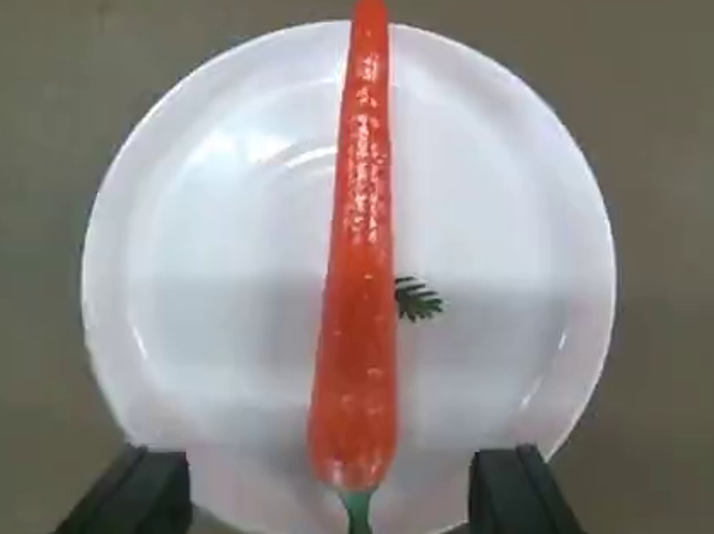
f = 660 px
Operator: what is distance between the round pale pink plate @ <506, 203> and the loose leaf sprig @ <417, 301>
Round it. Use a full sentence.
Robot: Measured in 3D, the distance from the round pale pink plate @ <506, 203> to the loose leaf sprig @ <417, 301> is 0.05 m.
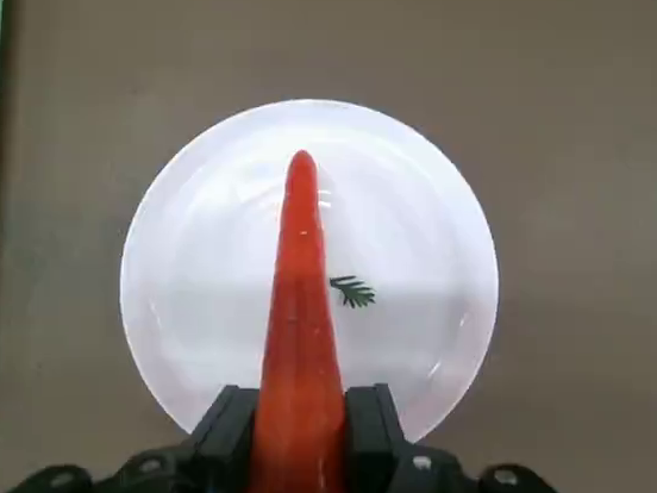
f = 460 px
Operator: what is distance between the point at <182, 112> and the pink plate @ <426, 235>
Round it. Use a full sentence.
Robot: Measured in 3D, the distance from the point at <182, 112> to the pink plate @ <426, 235> is 0.14 m.
